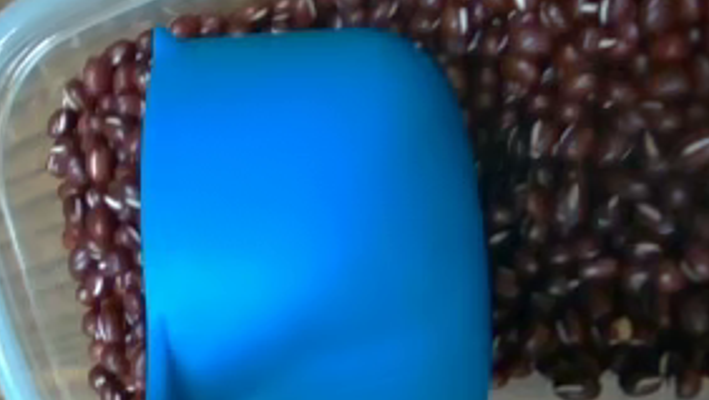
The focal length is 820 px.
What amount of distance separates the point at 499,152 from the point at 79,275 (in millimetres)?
90

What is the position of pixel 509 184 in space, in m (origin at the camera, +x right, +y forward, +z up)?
(0.028, 0.162, 0.003)

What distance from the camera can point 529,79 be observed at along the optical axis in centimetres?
15.8

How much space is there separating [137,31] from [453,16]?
0.198ft

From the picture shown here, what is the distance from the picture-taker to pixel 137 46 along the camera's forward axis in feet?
0.53

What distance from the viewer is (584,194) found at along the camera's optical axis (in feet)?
0.52

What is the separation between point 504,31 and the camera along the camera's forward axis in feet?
0.52

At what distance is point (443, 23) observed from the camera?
6.29 inches

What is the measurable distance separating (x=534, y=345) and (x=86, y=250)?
9.2cm

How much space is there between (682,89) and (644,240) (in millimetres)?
26

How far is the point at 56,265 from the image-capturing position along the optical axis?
169mm

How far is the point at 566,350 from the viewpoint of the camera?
0.541 ft

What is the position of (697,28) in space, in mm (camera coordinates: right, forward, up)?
(55, 149, 28)

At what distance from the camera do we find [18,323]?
0.16m

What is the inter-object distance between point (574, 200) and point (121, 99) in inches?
3.47

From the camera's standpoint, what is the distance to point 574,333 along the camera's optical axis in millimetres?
163

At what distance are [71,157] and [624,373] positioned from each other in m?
0.12

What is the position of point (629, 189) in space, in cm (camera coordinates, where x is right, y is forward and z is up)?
(4.7, 15.7, 0.2)
